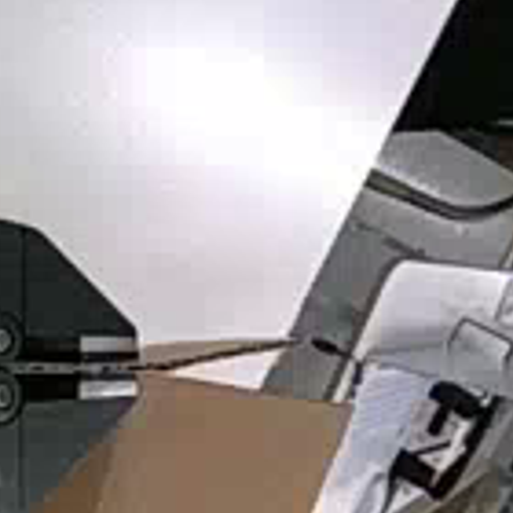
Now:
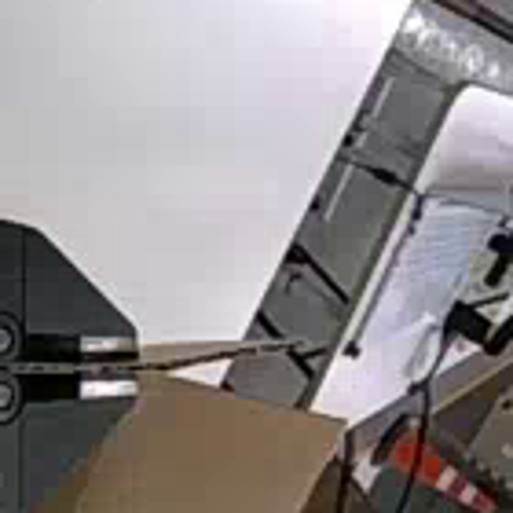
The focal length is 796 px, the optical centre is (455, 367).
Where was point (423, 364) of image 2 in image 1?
[371, 511]
